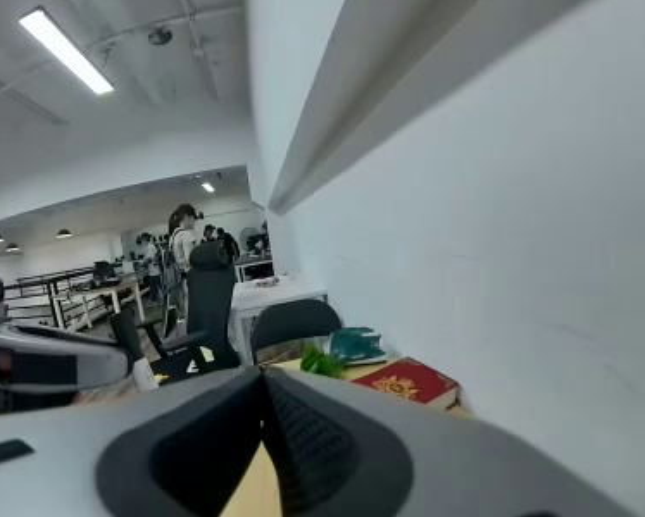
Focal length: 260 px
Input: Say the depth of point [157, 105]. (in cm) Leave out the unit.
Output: 288
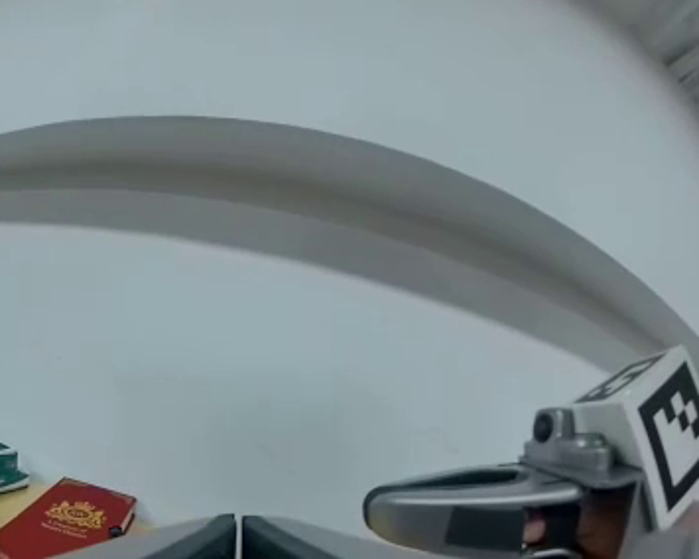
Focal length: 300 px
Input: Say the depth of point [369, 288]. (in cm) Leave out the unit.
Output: 59
